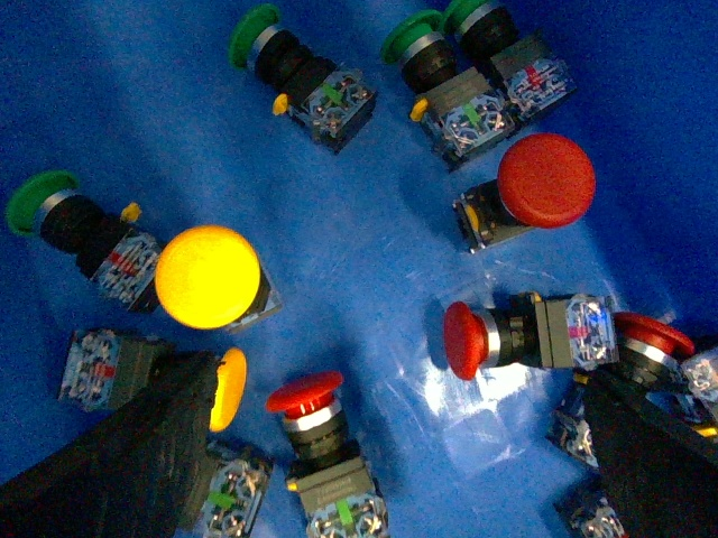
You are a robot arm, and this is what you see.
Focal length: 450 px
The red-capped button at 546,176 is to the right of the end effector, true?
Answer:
Yep.
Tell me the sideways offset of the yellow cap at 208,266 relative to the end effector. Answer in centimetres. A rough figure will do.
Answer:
Roughly 6 cm to the left for the yellow cap at 208,266.
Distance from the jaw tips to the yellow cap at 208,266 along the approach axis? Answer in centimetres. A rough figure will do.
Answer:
6 cm.
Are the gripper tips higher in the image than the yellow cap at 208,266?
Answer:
Nope.
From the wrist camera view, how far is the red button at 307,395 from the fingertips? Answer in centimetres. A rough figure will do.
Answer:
My estimate: 11 cm.
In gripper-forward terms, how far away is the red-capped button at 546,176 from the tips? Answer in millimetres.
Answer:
Close to 90 mm.
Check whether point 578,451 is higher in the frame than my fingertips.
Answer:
Nope.
